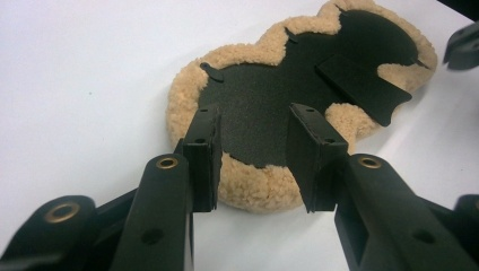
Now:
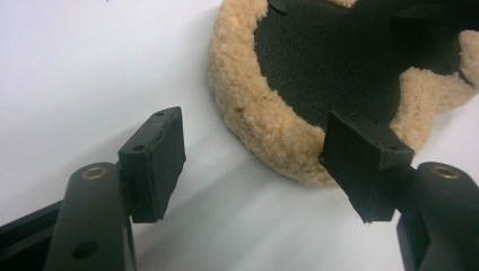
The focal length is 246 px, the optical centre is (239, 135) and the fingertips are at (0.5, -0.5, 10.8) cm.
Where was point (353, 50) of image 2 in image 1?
[282, 98]
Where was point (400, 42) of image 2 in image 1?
[322, 84]
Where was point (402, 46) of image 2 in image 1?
[325, 88]
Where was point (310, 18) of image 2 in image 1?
[244, 80]
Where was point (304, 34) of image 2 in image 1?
[240, 94]
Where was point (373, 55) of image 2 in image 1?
[300, 99]
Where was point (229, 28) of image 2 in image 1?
[177, 102]
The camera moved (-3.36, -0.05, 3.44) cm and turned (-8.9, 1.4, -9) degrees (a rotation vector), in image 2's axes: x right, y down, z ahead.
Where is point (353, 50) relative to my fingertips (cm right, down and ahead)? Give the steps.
In image 1: (282, 98)
Lens distortion: small
Corrected for the turn = (282, 98) rotated by (8.9, -1.4, 9) degrees = (286, 65)
Shift in x = 286 - 353 = -67 px
Pixels from centre = 286 - 239 = 47 px
Depth = (focal length * move right - pixels from centre * move ahead) / shift = (246 * (-3.36) - 47 * 3.44) / (-67) = (-826.56 - 161.68) / (-67) = -988.24 / (-67) = 14.7 cm
Right of the camera = (x - centre x) * depth / focal length = (353 - 239) * 14.7 / 246 = 6.8 cm
Down from the camera = (y - centre y) * depth / focal length = (50 - 135) * 14.7 / 246 = -5.1 cm
From the fingertips = (right, down, depth) - fingertips = (6.8, -5.1, 14.7) - (0.5, -0.5, 10.8) = (6.3, -4.6, 3.9) cm
If I closed now, would that point be between the fingertips? no
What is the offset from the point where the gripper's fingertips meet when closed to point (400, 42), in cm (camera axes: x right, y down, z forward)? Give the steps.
In image 1: (322, 84)
Lens distortion: small
Corrected for the turn = (322, 84) rotated by (8.9, -1.4, 9) degrees = (329, 57)
Shift in x = 329 - 400 = -71 px
Pixels from centre = 329 - 239 = 90 px
Depth = (focal length * move right - pixels from centre * move ahead) / shift = (246 * (-3.36) - 90 * 3.44) / (-71) = (-826.56 - 309.6) / (-71) = -1136.16 / (-71) = 16.0 cm
Right of the camera = (x - centre x) * depth / focal length = (400 - 239) * 16.0 / 246 = 10.5 cm
Down from the camera = (y - centre y) * depth / focal length = (42 - 135) * 16.0 / 246 = -6.0 cm
From the fingertips = (right, down, depth) - fingertips = (10.5, -6.0, 16.0) - (0.5, -0.5, 10.8) = (10.0, -5.5, 5.2) cm
If I closed now, would that point be between the fingertips? no
